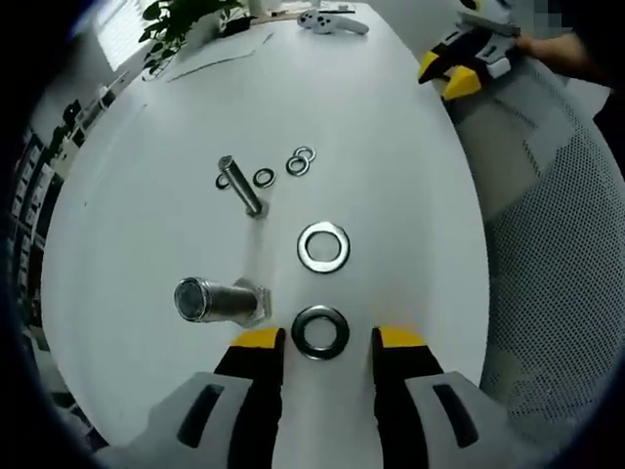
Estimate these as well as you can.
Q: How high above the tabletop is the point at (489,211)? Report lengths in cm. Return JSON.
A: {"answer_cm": 0.0}
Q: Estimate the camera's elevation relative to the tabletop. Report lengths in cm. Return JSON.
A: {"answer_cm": 13.7}
